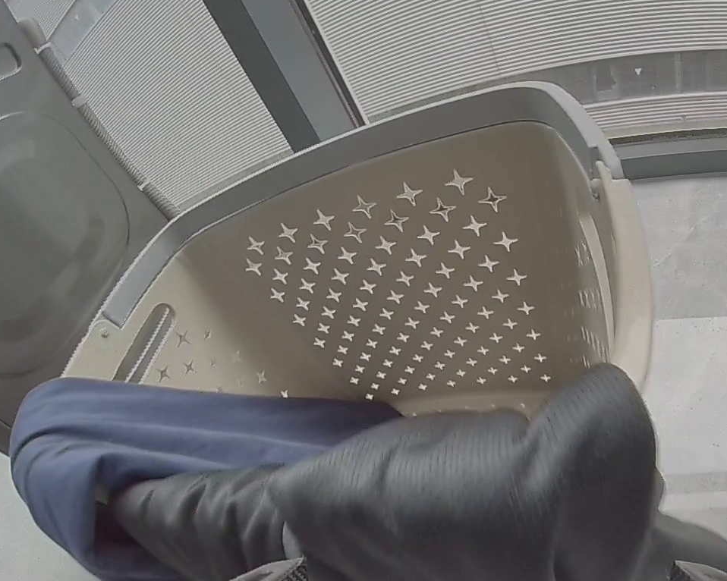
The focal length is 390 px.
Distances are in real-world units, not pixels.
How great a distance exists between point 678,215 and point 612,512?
0.689m

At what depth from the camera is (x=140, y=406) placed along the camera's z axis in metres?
0.287

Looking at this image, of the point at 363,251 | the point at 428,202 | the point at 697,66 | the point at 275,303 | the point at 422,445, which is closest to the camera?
the point at 422,445

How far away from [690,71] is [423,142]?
66.4 centimetres

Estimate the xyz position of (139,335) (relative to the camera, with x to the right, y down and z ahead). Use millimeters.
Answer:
(-202, 33, 346)

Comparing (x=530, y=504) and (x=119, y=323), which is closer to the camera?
(x=530, y=504)

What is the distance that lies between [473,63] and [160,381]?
715 mm

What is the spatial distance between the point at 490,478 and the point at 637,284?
6.4 cm

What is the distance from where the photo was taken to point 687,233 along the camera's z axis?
0.495 m

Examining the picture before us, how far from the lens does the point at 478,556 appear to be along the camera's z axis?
0.214ft

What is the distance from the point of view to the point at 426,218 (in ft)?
1.042

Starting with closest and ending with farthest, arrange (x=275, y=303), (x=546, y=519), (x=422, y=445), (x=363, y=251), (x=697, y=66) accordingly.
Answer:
1. (x=546, y=519)
2. (x=422, y=445)
3. (x=363, y=251)
4. (x=275, y=303)
5. (x=697, y=66)

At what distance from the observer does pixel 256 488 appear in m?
0.135

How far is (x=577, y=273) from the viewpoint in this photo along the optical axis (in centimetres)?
26.4

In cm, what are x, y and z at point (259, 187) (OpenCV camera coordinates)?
(-8.9, -8.6, 34.1)

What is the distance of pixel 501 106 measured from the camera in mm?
236

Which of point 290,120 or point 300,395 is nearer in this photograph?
point 300,395

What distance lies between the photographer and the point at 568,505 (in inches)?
2.40

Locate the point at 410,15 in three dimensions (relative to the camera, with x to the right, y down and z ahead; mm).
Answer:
(57, -504, 667)

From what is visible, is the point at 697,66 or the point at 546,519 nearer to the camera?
the point at 546,519

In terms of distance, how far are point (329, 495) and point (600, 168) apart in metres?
0.142

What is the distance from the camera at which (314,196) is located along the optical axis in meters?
0.334

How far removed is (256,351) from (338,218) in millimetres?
187
